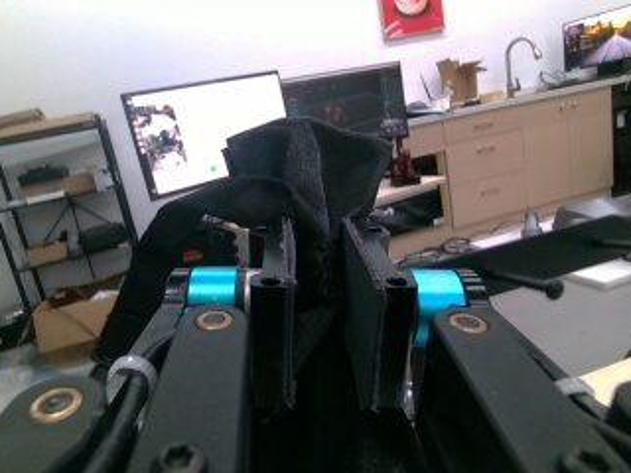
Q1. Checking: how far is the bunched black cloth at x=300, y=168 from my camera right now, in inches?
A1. approx. 5.3 inches

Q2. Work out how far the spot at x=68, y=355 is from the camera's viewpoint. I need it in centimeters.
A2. approx. 206.3 centimeters

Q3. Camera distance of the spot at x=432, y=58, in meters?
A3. approx. 3.168 meters

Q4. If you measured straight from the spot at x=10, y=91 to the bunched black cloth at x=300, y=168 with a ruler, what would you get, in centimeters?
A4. approx. 301.3 centimeters

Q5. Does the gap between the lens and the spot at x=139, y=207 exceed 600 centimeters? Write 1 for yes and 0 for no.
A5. 0

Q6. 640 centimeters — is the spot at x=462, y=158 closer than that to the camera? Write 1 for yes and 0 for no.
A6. 1

